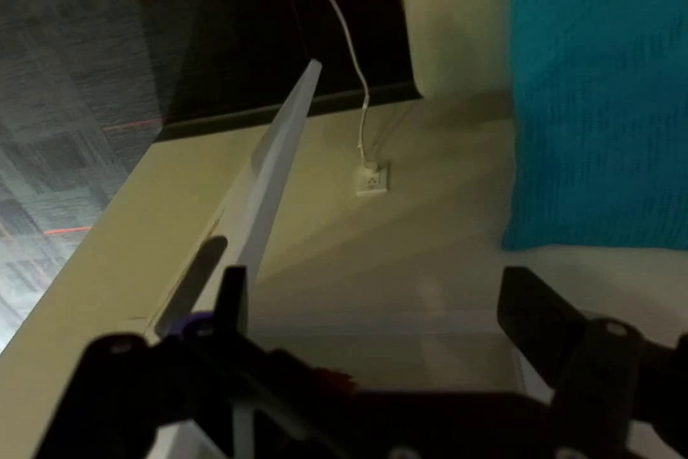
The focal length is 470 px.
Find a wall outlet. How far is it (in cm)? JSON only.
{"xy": [372, 180], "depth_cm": 111.6}
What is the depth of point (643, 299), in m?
0.70
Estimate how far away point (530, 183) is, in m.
0.80
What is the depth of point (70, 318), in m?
1.01
